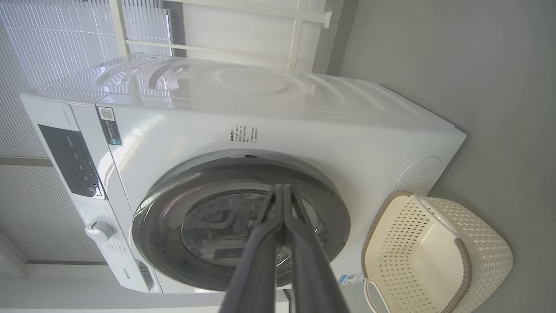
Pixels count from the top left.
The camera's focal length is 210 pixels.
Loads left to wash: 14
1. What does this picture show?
It shows a white front-loading washing machine with a cream-coloured plastic basket by its front, seen sideways from behind a dark gripper.
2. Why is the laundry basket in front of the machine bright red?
It isn't red; the basket is cream-coloured.
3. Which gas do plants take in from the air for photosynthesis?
Carbon dioxide
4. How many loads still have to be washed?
14 loads
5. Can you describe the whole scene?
The view is turned on its side and shows a white front-loading machine with a round dark-rimmed door, standing on a grey floor. A cream plastic basket with small holes sits in front of it, and the dark fingers of a gripper reach in front of the door. Window blinds and a pale frame can be seen behind the machine.
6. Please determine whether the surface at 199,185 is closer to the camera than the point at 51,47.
yes
